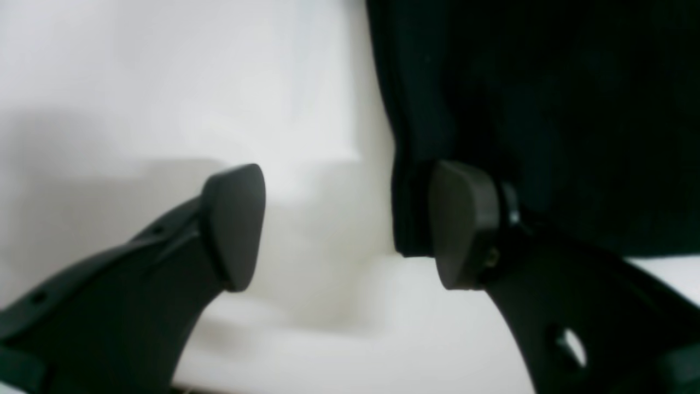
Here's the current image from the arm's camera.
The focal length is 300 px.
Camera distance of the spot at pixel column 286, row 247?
14.2 centimetres.
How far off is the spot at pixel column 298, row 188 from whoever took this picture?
13.6 centimetres from the camera.
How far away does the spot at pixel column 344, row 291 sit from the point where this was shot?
It's about 13.7 centimetres away.
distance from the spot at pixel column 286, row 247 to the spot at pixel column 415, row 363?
Approximately 7.9 centimetres.
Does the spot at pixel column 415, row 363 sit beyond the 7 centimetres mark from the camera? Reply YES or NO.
YES.
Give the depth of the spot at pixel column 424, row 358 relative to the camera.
It's 13.3 centimetres away.
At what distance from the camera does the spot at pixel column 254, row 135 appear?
Looks like 13.8 centimetres.
